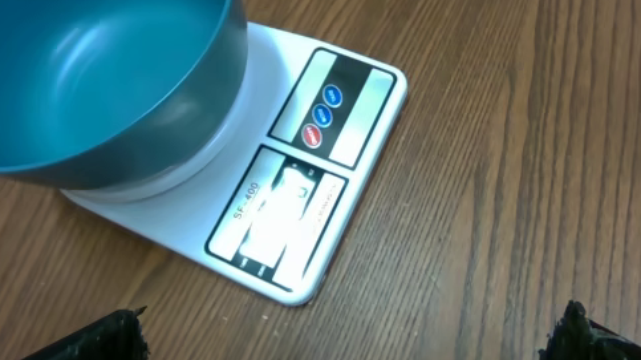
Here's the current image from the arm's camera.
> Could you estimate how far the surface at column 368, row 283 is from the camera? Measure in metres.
0.230 m
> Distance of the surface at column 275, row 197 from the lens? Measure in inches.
9.4 in
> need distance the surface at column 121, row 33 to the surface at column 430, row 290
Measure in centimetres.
24.7 cm
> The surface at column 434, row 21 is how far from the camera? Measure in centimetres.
28.9 cm
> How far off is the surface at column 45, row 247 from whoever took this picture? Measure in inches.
11.1 in
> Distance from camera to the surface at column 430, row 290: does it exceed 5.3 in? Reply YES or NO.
YES
